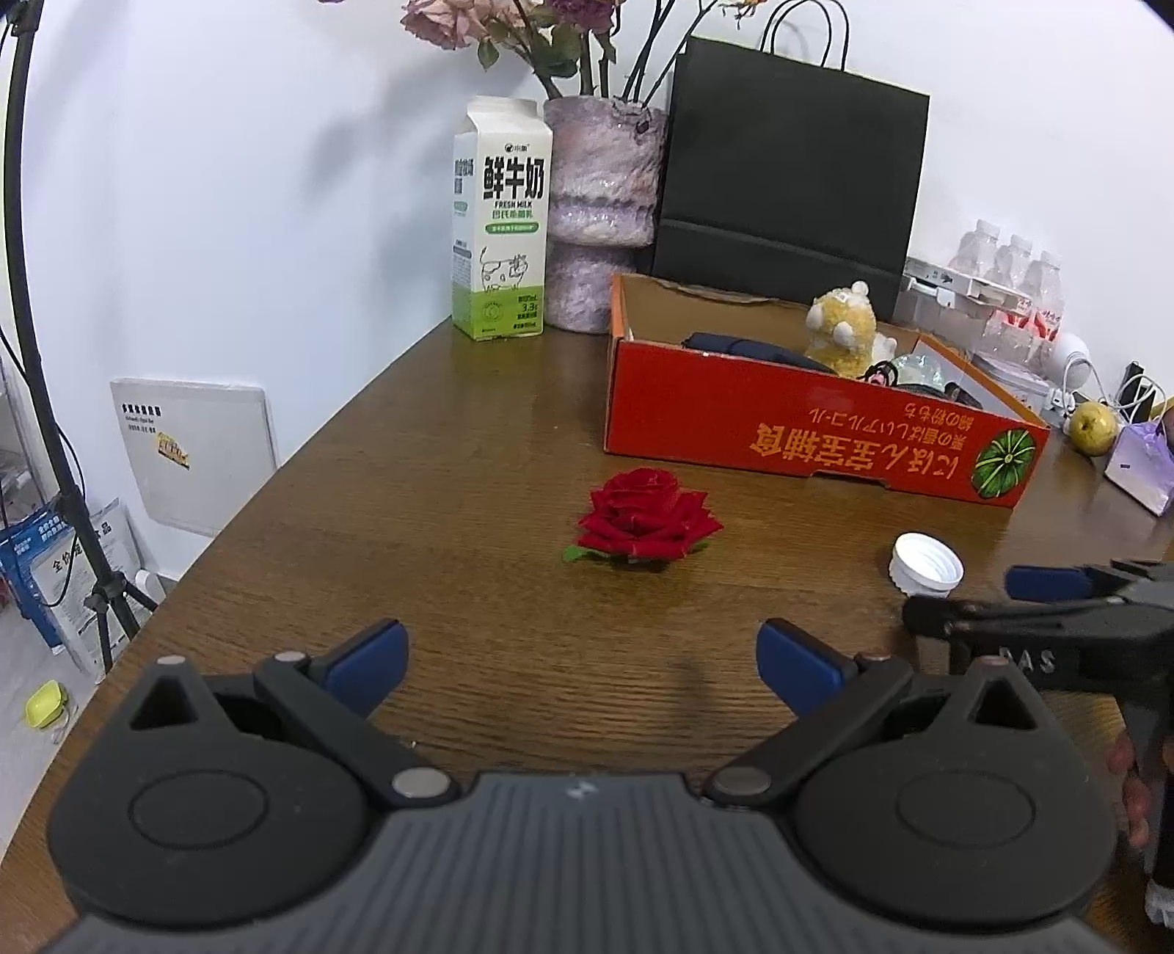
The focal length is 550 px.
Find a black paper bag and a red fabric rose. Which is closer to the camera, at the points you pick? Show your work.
Black paper bag: pixel (789, 177), depth ≈ 43.5 cm
Red fabric rose: pixel (643, 518), depth ≈ 22.2 cm
Comparison: 22.2 < 43.5
Closer: red fabric rose
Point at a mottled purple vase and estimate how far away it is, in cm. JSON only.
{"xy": [599, 213], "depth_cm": 46.2}
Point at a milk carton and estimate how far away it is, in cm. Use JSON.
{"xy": [503, 221], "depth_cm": 44.1}
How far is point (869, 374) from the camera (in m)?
0.38
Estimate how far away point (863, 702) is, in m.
0.08
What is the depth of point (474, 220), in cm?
43.0
